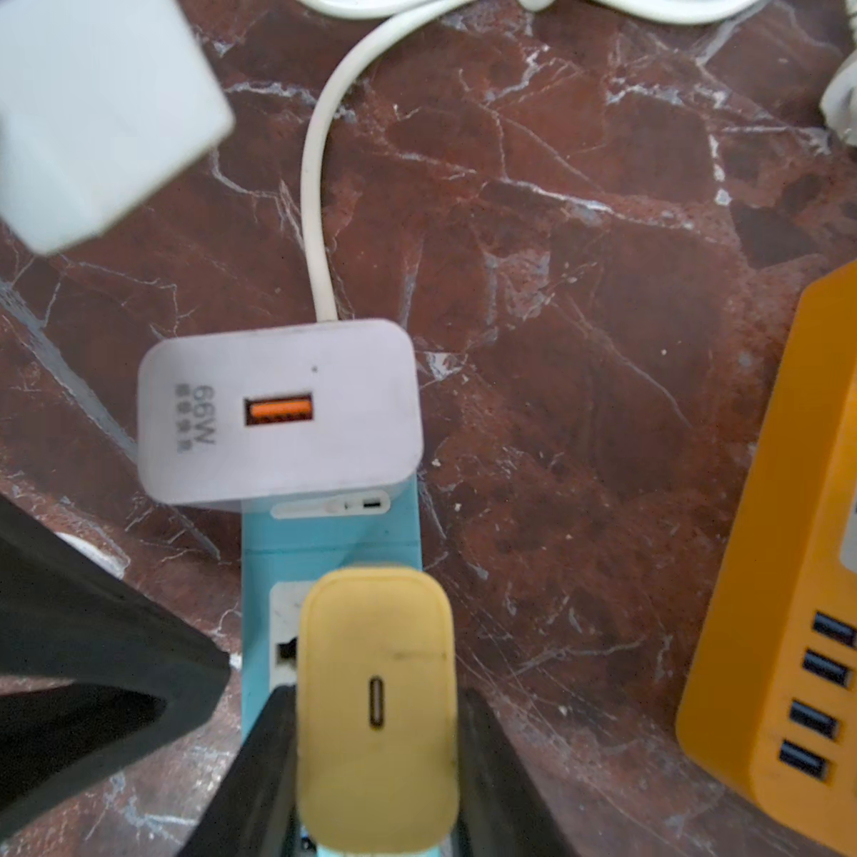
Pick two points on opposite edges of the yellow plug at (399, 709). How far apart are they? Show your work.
True size ≈ 2.7 cm
Opposite edges: (296, 709), (455, 709)
Size in pixels = 455 - 296 = 159 px
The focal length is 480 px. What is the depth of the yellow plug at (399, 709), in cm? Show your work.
Depth = focal length * true size / size in pixels = 480 * 2.7 / 159 = 8.2 cm
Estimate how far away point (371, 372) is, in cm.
8.6
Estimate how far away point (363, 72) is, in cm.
19.5
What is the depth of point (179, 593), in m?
0.161
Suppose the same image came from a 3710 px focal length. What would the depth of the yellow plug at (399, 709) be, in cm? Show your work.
Depth = focal length * true size / size in pixels = 3710 * 2.7 / 159 = 63.0 cm
